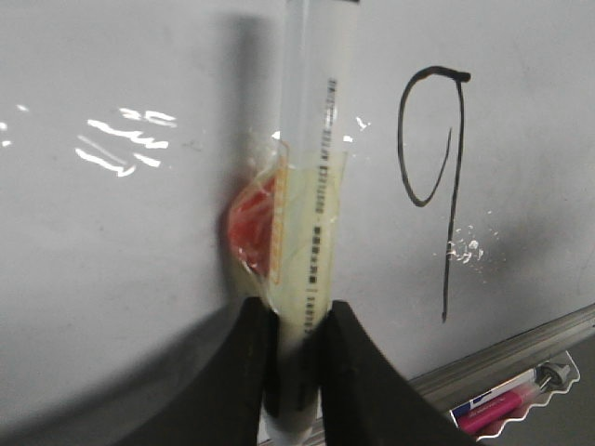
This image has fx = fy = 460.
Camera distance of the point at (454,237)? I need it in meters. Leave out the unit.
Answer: 0.191
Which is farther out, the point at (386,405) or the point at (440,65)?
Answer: point at (440,65)
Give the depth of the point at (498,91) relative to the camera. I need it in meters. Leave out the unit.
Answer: 0.186
